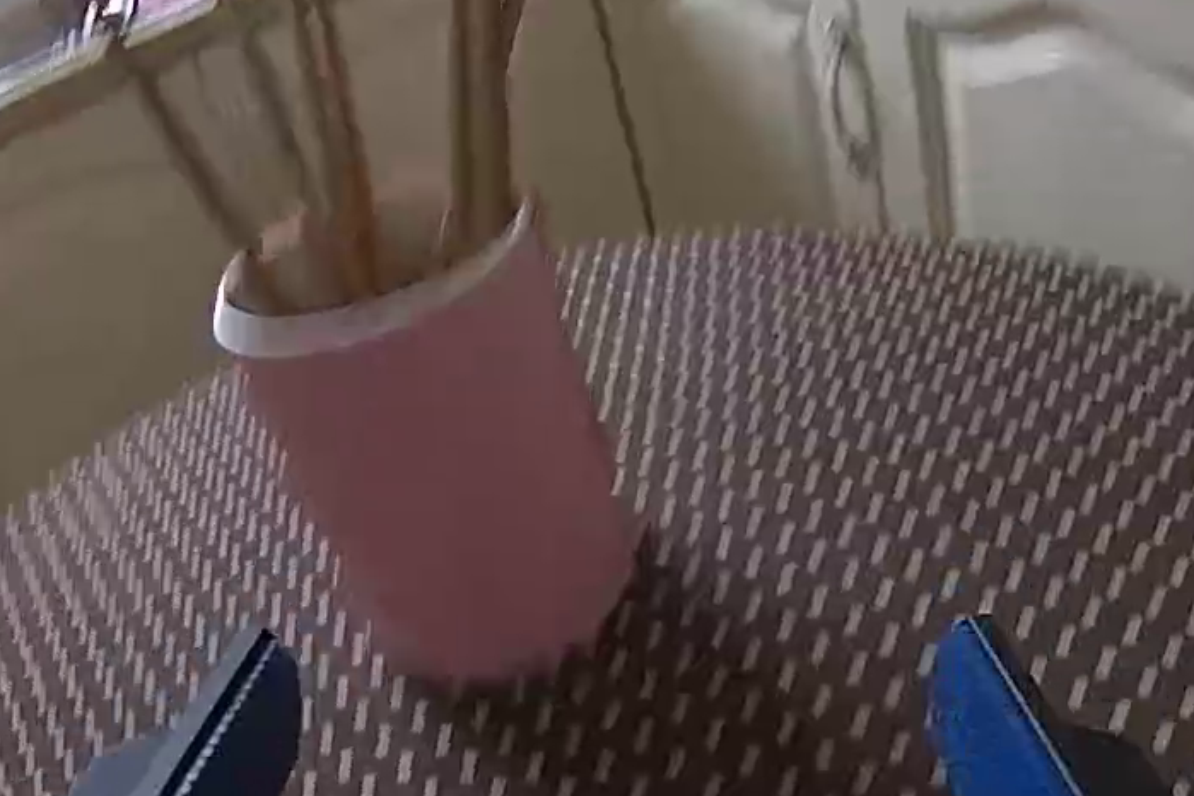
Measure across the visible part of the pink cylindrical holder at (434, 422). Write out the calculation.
Real span ≈ 7.8 cm
Edge pixels: (293, 495), (589, 400)
Span in pixels = √((589 - 293)² + (495 - 400)²) = 311 px
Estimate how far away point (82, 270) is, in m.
0.930
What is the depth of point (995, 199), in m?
0.777
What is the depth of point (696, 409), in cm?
35.6
